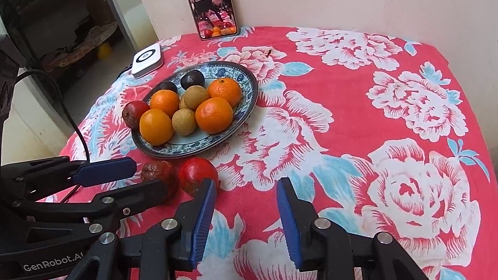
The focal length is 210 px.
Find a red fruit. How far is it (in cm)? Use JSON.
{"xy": [195, 169], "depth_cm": 14.7}
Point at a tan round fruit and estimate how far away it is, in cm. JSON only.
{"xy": [184, 123], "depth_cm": 19.1}
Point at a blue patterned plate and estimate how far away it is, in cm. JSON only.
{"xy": [178, 147], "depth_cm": 19.6}
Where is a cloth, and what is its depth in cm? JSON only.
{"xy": [368, 122], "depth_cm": 17.4}
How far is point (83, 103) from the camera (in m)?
1.561
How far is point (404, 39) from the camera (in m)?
0.255
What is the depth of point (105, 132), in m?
0.249
